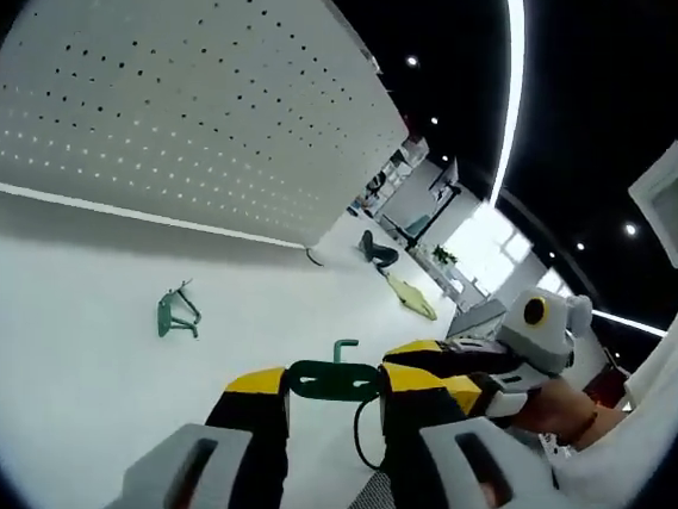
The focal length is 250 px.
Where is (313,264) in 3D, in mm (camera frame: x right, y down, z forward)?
(-57, 22, 575)

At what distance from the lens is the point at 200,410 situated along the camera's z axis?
0.159 m

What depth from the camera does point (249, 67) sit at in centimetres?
22.4

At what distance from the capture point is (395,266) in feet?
3.982

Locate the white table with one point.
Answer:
(61, 352)

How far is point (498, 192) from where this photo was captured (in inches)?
162.81

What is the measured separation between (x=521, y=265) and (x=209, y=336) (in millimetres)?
6224

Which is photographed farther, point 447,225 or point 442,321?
point 447,225

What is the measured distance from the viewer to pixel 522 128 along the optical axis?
2394mm

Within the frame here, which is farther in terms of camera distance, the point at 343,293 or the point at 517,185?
the point at 517,185

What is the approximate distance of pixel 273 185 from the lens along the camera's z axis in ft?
1.307

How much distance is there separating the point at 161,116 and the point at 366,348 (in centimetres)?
47.3

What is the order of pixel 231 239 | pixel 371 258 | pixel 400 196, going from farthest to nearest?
pixel 400 196, pixel 371 258, pixel 231 239

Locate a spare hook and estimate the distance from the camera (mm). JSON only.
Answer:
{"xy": [166, 315], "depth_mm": 192}

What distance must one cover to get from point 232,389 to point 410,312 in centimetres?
78.5

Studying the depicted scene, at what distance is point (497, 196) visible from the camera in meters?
4.313

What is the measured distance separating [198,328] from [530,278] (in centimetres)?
633.3

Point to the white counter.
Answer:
(49, 316)

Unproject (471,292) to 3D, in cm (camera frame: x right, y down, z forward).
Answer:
(299.9, 86.8, 511.8)

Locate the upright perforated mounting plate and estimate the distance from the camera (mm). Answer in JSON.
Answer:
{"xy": [179, 101], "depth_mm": 202}

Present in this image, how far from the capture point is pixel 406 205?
5249 millimetres
